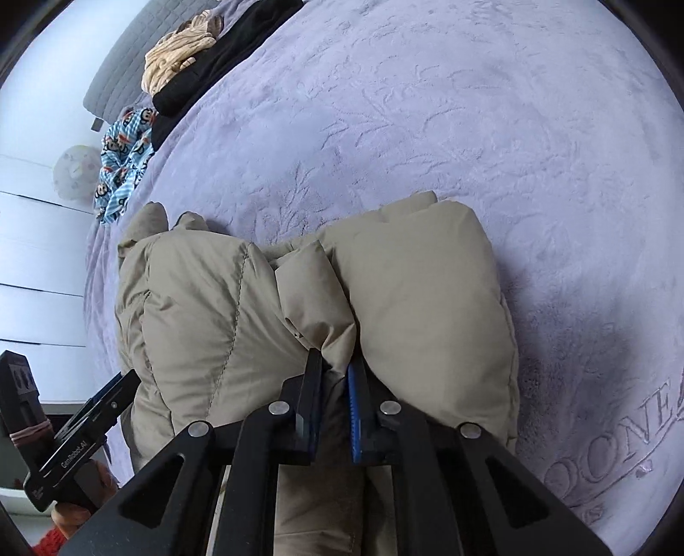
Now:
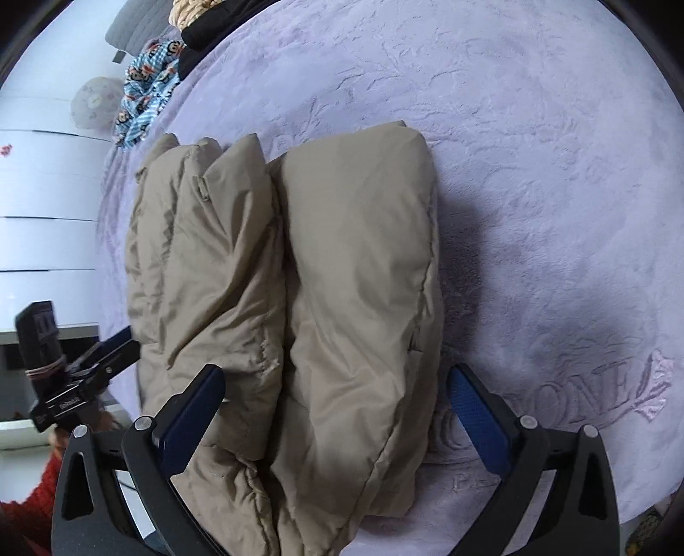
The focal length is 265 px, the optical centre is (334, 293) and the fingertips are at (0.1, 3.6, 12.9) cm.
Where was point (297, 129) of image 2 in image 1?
[282, 201]
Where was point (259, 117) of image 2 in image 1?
[238, 189]
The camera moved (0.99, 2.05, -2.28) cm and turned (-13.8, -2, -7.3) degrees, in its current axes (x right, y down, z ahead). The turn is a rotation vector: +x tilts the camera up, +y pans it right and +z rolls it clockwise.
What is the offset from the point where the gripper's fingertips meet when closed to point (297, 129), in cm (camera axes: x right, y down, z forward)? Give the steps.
Same point in image 1: (282, 201)
Lens distortion: too large to triangulate
Depth: about 19.7 cm
Right of the camera: about -3.3 cm
Down from the camera: about -14.3 cm
From the fingertips = (right, down, depth) - fingertips = (-3.3, -14.3, 19.7) - (0.1, 3.6, 12.9) = (-3.4, -17.9, 6.8) cm
Between the fingers? no
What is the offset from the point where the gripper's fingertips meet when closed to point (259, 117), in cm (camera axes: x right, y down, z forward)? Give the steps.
Same point in image 1: (238, 189)
Lens distortion: too large to triangulate
Depth: about 23.0 cm
Right of the camera: about -8.1 cm
Down from the camera: about -18.9 cm
From the fingertips = (right, down, depth) - fingertips = (-8.1, -18.9, 23.0) - (0.1, 3.6, 12.9) = (-8.2, -22.5, 10.1) cm
Between the fingers? no
